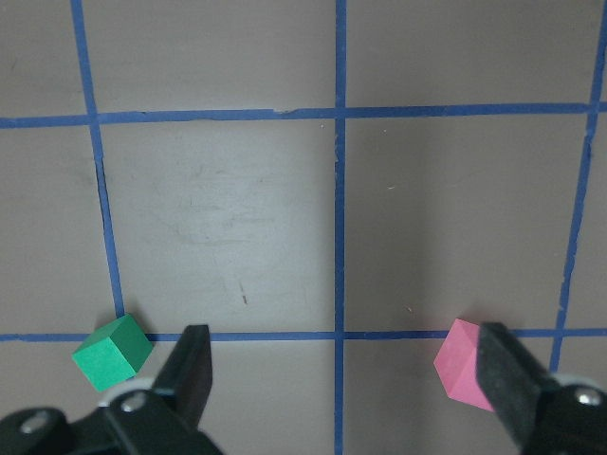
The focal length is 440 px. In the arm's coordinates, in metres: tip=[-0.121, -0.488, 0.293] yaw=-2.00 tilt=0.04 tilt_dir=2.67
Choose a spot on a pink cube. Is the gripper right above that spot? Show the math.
Pink cube: at (456, 359)
Spot straight below the gripper: (329, 192)
Gap right in the image: about 0.124 m
Gap up in the image: about -0.166 m
Image right, in the arm's axes = (cos(yaw), sin(yaw)) = (cos(-2.00), sin(-2.00)) = (-0.416, -0.909)
Image up, in the arm's axes = (-sin(yaw), cos(yaw)) = (0.909, -0.416)
Move = gap right * image right + gap up * image up = 0.124 * (-0.416, -0.909) + (-0.166) * (0.909, -0.416) = (-0.202, -0.044) m
Goal = tip + move = (-0.121, -0.488) + (-0.202, -0.044) = (-0.323, -0.532) m
Length of the move = sqrt((-0.202)^2 + (-0.044)^2) = 0.207 m
Lined up (within 0.02 m)? 0.207 >= 0.02, so no
